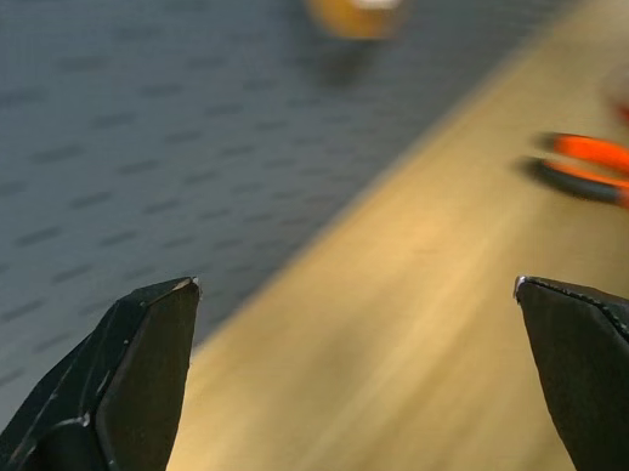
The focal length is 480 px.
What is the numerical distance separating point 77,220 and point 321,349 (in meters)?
0.145

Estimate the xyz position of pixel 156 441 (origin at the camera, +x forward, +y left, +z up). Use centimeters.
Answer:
(7.6, 2.6, -3.3)

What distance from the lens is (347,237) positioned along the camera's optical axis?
1.049ft

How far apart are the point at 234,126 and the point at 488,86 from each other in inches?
9.96

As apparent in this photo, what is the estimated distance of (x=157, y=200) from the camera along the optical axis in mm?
238

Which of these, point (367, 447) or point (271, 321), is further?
point (271, 321)

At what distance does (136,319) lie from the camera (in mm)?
75

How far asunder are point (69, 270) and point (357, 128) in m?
0.202

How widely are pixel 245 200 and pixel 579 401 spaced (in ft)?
0.751

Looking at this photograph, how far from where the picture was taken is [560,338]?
3.46 inches

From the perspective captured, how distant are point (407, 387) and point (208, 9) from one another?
0.684ft

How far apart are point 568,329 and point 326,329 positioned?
20.4cm

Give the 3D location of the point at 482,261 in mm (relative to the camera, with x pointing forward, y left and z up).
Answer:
(296, -105, -16)

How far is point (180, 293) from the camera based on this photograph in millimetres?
93

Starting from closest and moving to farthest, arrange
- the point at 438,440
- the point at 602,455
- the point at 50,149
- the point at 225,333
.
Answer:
1. the point at 602,455
2. the point at 50,149
3. the point at 438,440
4. the point at 225,333

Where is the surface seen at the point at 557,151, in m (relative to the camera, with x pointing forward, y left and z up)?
(0.350, -0.179, 0.062)

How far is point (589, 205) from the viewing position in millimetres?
314

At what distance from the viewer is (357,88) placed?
30.9 cm

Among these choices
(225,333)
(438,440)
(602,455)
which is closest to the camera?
(602,455)

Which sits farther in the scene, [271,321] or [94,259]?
[271,321]

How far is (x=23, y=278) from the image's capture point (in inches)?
8.15

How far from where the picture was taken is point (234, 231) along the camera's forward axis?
0.958 ft

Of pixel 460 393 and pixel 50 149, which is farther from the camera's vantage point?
pixel 460 393
